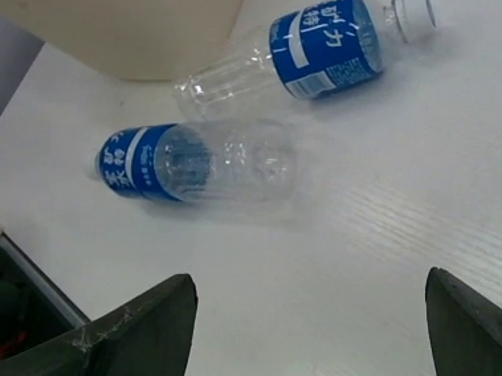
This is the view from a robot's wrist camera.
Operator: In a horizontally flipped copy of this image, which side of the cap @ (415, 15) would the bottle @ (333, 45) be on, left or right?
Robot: right
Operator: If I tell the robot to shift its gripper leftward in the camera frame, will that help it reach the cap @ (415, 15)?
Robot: no
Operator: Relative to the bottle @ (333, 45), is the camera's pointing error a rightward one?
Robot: no
